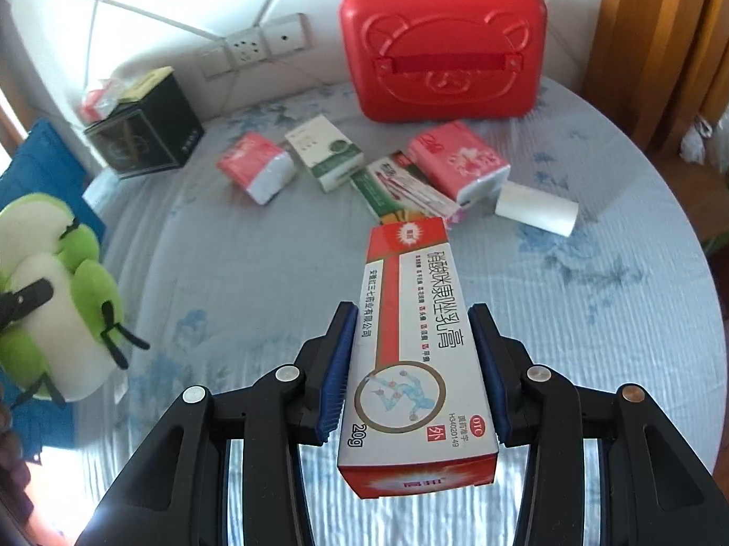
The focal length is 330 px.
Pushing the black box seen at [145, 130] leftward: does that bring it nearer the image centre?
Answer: No.
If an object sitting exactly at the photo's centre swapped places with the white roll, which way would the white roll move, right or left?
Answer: Left.
